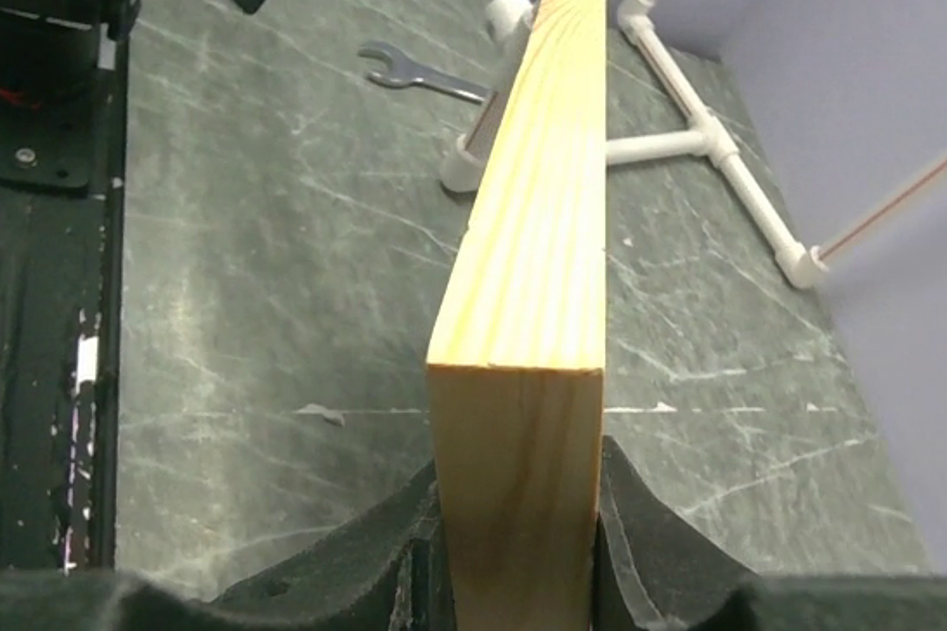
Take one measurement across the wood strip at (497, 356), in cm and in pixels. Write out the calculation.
Physical size ≈ 2.1 cm
Endpoints: (429, 356), (604, 357)
Size in pixels = √((604 − 429)² + (357 − 356)²) = 175 px
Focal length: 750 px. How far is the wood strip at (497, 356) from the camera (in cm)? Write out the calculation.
Depth = focal length × physical size / size in pixels = 750 × 2.1 / 175 = 9.0 cm
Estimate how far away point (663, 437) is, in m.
0.649
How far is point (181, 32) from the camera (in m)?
0.593
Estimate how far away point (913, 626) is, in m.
0.032
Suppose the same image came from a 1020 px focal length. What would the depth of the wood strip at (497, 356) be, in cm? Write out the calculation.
Depth = focal length × physical size / size in pixels = 1020 × 2.1 / 175 = 12.2 cm
